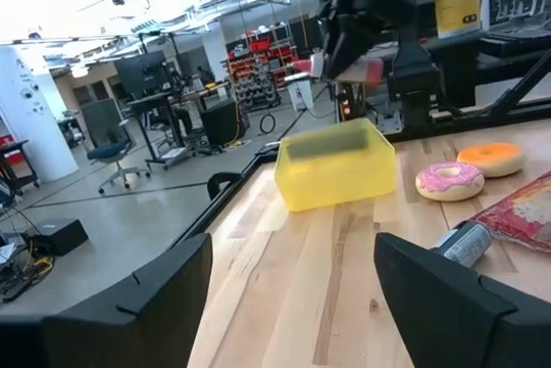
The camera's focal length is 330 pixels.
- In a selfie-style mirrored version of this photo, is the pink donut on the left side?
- yes
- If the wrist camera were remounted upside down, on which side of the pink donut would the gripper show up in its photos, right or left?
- right
